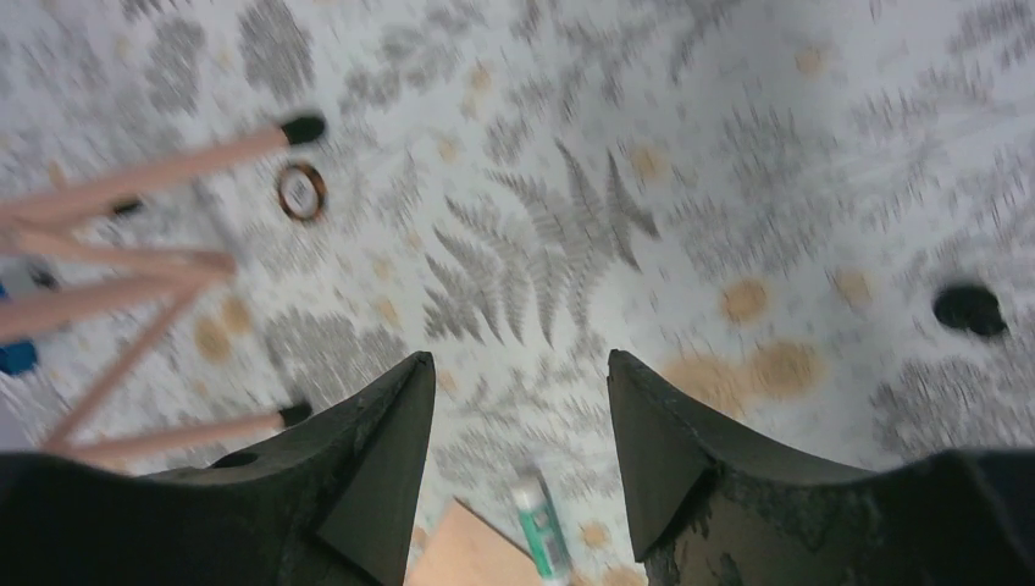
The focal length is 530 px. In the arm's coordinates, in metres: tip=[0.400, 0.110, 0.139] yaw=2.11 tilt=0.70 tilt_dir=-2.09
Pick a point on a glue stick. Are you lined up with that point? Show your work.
Glue stick: pixel (537, 513)
Where the gripper would land if lowered vertically: (624, 266)
Error right in the image ≈ -0.043 m
Error up in the image ≈ -0.154 m
Image right, in the arm's axes = (cos(yaw), sin(yaw)) = (cos(2.11), sin(2.11)) = (-0.513, 0.858)
Image up, in the arm's axes = (-sin(yaw), cos(yaw)) = (-0.858, -0.513)
Move = error right × image right + error up × image up = -0.043 × (-0.513, 0.858) + (-0.154) × (-0.858, -0.513) = (0.154, 0.042) m
New position = tip + move = (0.400, 0.110) + (0.154, 0.042) = (0.554, 0.152) m
Distance to move = √(0.154² + 0.042²) = 0.160 m
Lined up (within 0.02 m)? 0.160 ≥ 0.02, so no
